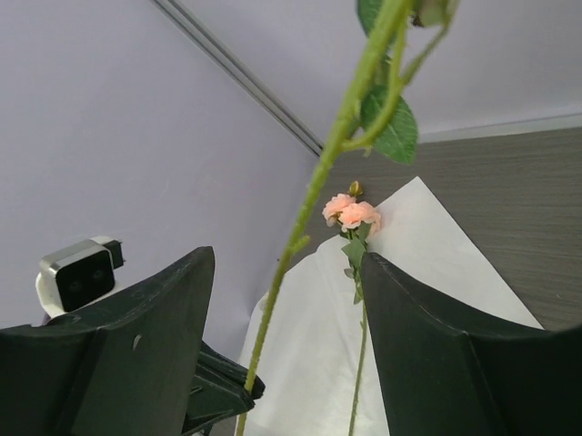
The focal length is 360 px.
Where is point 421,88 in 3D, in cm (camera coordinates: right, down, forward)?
(23.1, -23.1, 63.2)

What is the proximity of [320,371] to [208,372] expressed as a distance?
1.427 feet

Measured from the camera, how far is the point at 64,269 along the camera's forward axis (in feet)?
0.82

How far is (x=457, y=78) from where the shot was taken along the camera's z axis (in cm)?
58.0

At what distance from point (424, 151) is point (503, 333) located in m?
0.69

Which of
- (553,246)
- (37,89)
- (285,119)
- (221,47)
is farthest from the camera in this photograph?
(285,119)

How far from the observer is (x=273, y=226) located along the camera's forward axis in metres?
0.89

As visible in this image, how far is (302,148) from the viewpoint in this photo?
935 millimetres

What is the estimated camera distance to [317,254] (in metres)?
0.75

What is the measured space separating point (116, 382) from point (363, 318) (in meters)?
0.58

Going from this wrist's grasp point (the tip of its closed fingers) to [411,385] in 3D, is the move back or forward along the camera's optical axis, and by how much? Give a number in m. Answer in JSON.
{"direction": "back", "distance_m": 0.061}

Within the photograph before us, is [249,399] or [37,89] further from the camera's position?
[37,89]

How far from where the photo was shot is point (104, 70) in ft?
2.02

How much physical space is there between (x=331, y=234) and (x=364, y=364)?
27.7 cm

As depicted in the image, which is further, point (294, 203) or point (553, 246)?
point (294, 203)

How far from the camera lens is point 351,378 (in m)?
0.57

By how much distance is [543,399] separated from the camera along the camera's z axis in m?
0.05

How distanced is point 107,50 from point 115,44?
19mm

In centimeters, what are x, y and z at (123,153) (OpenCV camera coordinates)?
(-30.9, -11.8, 64.6)

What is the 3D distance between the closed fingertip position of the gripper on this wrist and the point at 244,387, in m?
0.11

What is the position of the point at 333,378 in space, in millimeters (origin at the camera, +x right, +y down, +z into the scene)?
(68, 269, 593)

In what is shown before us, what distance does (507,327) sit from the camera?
0.07m

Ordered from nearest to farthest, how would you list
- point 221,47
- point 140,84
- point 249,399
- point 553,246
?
point 249,399, point 553,246, point 140,84, point 221,47

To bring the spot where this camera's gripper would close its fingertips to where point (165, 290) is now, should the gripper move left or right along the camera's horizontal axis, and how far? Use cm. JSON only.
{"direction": "left", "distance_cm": 3.2}

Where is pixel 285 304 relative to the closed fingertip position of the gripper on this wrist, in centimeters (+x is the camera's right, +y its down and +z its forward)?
(-1.2, 16.5, 60.0)

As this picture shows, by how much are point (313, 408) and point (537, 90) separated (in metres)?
0.62

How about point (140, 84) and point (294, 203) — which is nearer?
point (140, 84)
